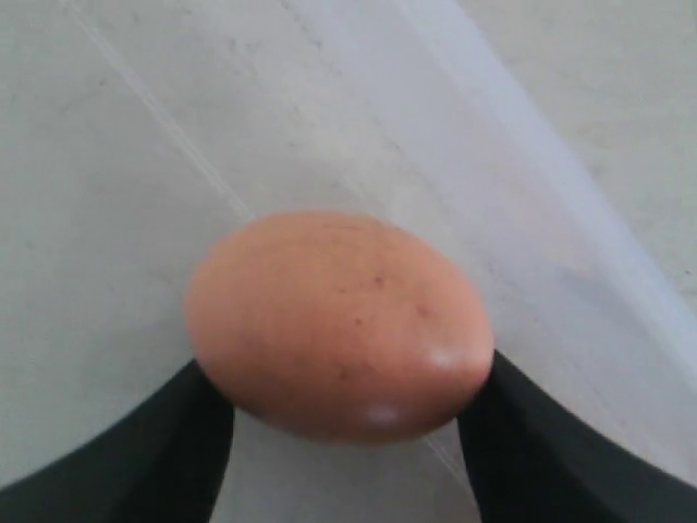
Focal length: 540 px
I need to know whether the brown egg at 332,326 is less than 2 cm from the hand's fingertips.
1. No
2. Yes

1.

